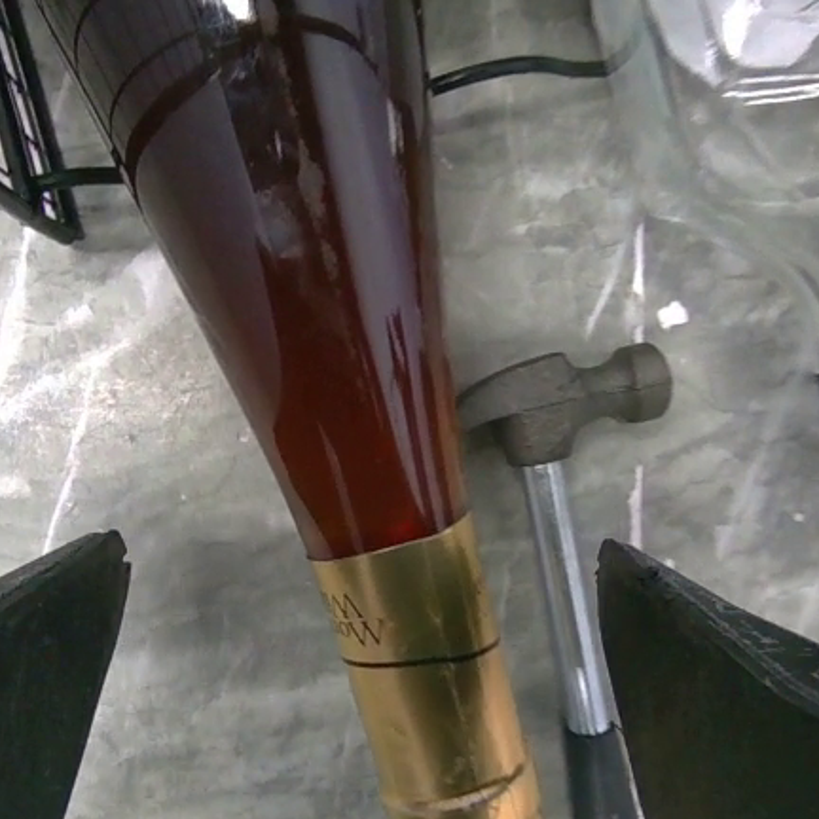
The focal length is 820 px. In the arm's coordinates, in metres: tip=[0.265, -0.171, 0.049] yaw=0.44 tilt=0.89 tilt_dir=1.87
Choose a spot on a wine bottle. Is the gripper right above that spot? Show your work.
Wine bottle: at (256, 95)
Where the gripper would land: (358, 556)
Error right in the picture ≈ -0.020 m
Error up in the picture ≈ 0.071 m
Picture right, in the arm's axes = (cos(yaw), sin(yaw)) = (cos(0.44), sin(0.44)) = (0.905, 0.426)
Picture up, in the arm's axes = (-sin(yaw), cos(yaw)) = (-0.426, 0.905)
Move = error right × picture right + error up × picture up = -0.020 × (0.905, 0.426) + 0.071 × (-0.426, 0.905) = (-0.048, 0.056) m
Target = tip + move = (0.265, -0.171) + (-0.048, 0.056) = (0.217, -0.115) m
Length of the move = √((-0.048)² + 0.056²) = 0.074 m
Lined up (within 0.02 m)? 0.074 ≥ 0.02, so no
